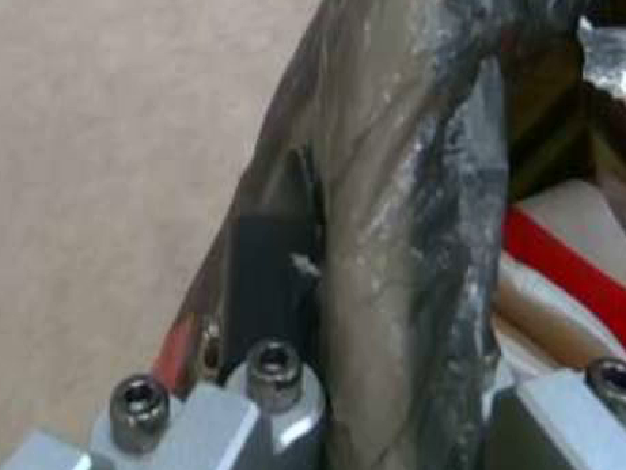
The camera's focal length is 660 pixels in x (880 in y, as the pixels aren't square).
Has the surface at 72,315 got more than 700 millimetres of space between it and the camera? (Y/N) N
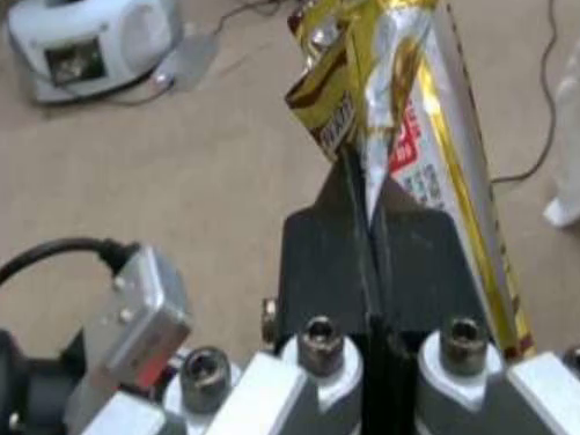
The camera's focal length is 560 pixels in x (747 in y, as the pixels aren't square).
Has the surface at 116,142 got more than 4000 millimetres of space between it and the camera? (Y/N) N
